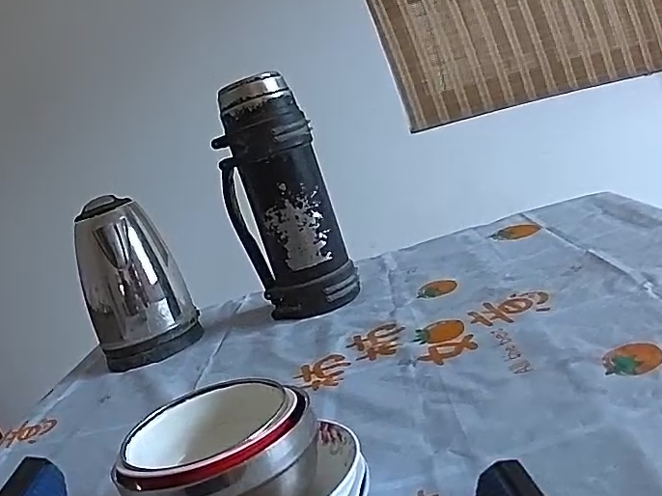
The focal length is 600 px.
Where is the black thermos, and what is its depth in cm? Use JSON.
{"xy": [287, 222], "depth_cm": 78.3}
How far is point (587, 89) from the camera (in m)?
1.815
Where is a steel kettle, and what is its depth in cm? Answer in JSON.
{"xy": [130, 294], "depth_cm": 85.2}
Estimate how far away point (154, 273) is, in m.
0.866
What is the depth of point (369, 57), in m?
1.908
